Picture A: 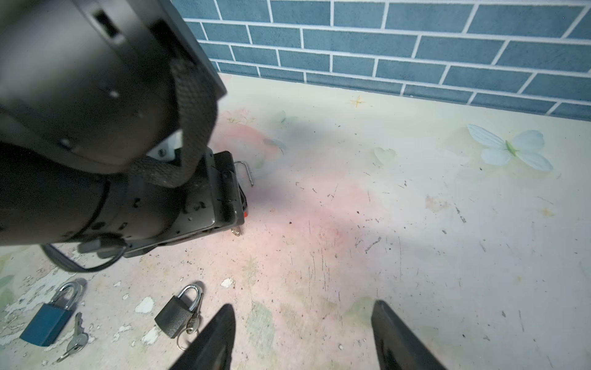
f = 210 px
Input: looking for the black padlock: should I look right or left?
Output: left
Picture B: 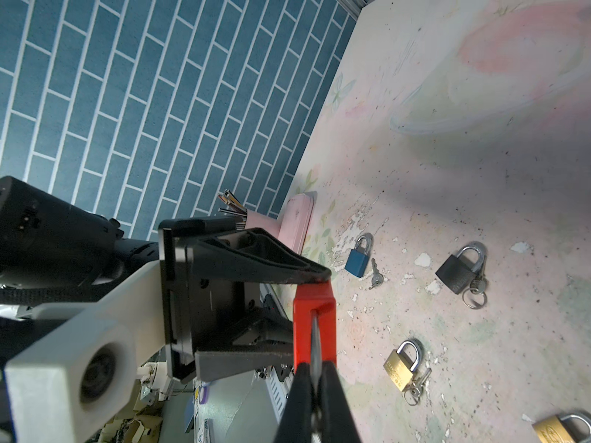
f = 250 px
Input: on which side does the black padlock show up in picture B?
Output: right
